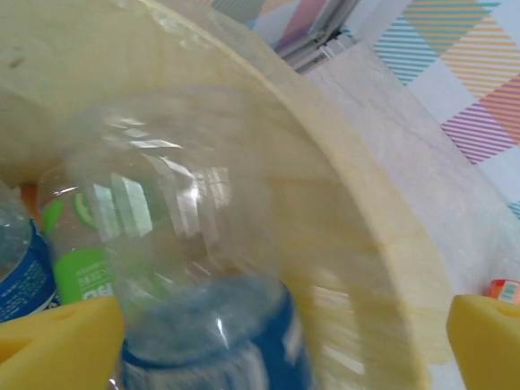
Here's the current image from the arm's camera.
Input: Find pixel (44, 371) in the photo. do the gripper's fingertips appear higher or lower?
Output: higher
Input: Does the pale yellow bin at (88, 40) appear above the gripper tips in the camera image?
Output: yes
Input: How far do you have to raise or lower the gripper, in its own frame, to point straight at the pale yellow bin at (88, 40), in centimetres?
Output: up 6.2 cm
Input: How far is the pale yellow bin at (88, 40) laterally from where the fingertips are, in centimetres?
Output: left 7.8 cm
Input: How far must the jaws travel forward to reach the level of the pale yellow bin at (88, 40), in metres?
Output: 0.082 m
